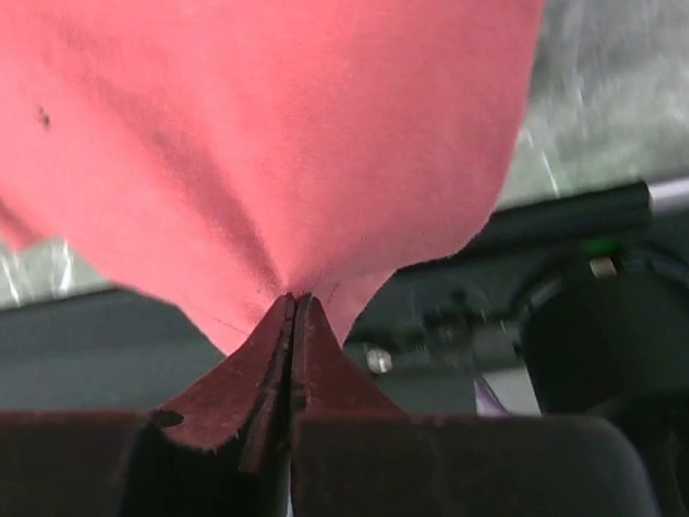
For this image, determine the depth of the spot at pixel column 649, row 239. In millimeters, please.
~207 mm
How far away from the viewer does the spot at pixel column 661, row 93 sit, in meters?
~0.180 m
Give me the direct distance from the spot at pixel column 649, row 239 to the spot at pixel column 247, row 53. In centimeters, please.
~14.9 cm
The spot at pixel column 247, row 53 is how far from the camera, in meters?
~0.153 m
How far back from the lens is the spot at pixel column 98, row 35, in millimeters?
~152 mm
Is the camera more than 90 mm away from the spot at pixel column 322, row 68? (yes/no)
Yes
